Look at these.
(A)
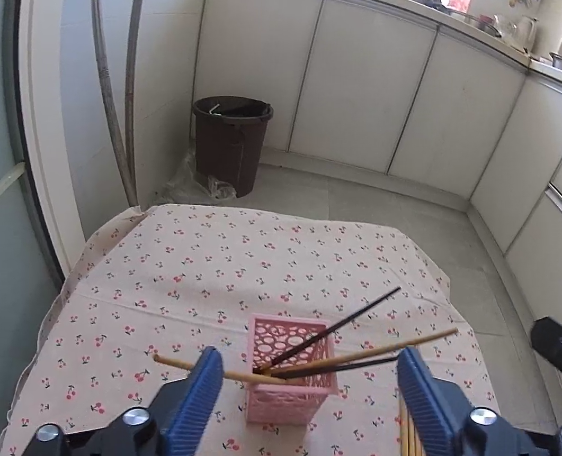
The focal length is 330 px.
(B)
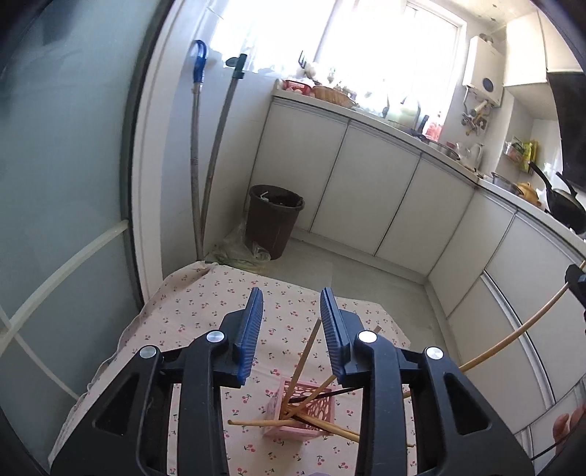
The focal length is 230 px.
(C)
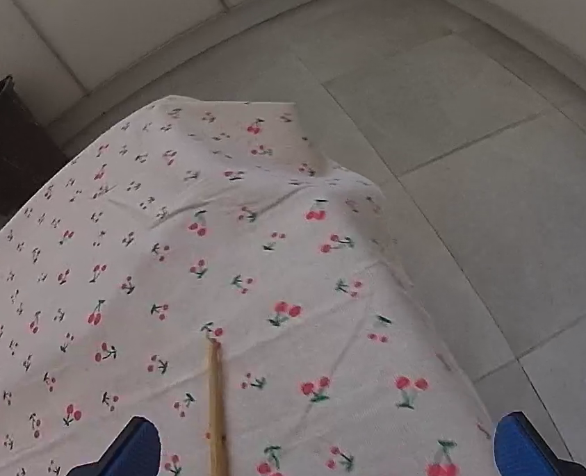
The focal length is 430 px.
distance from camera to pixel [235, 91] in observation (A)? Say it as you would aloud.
one hundred thirteen centimetres

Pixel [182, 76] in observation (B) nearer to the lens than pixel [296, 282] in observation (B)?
yes

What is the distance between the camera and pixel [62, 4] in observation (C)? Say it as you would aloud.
seventy-eight centimetres

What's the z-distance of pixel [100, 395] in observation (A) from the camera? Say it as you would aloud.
twenty-nine centimetres

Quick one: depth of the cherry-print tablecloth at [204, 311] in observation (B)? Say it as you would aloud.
forty-two centimetres

